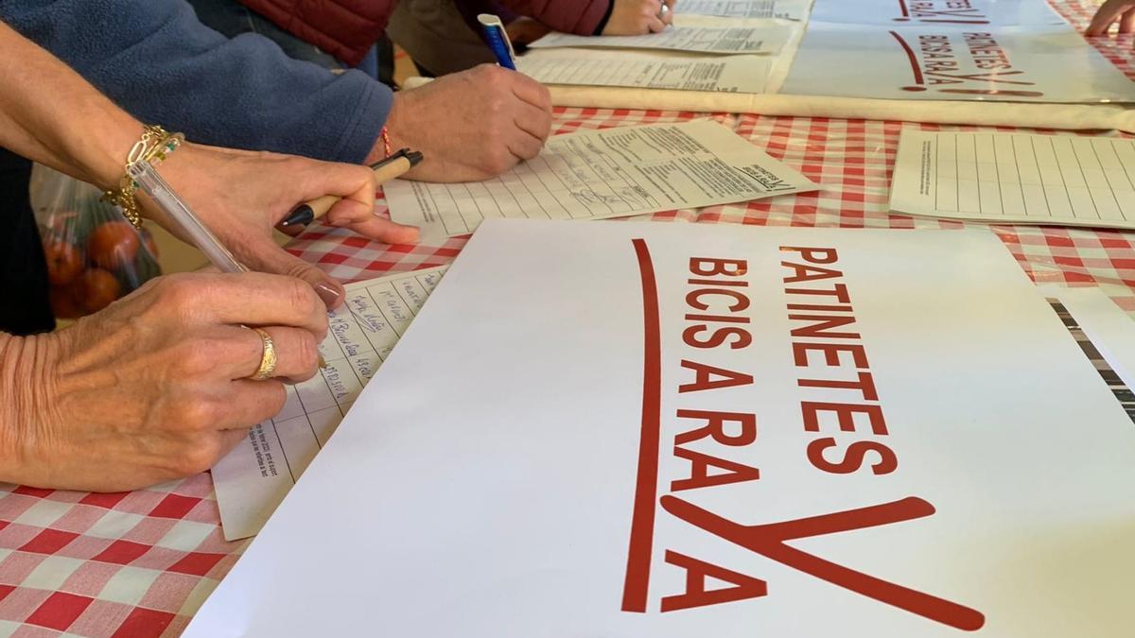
Could you estimate how far the clear ballpoint pen @ [186, 219] is from the camera?

The clear ballpoint pen @ [186, 219] sits about 58.2 cm away.

Camera distance of the petition form @ [602, 181]?

About 76.1 cm from the camera.

How far apart, point to point, are the clear ballpoint pen @ [186, 219] and the gold bracelet @ [146, 152]?

Close to 7.0 cm.

How much distance lies between the spot at [783, 390] and the petition form @ [602, 181], point to point?

Close to 28.1 cm.

The spot at [783, 390] or the gold bracelet @ [146, 152], which one's closer?

The spot at [783, 390], I think.

How far is the spot at [763, 259] from me, looking through this camera?

Its depth is about 63.0 cm.

Which one's nearer, the spot at [440, 487] or the spot at [185, 64]?

The spot at [440, 487], by the look of it.

What's the distance between the spot at [185, 64] and the spot at [440, 487]?

That's roughly 39.0 cm.

